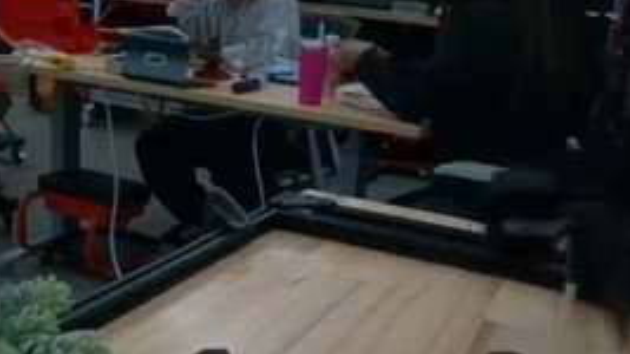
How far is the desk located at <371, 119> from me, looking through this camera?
It's roughly 220.9 cm from the lens.
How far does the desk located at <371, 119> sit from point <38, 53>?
Estimated: 142.5 cm.
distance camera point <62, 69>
Looks like 271.7 cm.
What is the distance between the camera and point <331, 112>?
Somewhere near 228.4 cm.
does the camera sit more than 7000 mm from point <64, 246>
no
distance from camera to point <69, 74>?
About 268.2 cm.
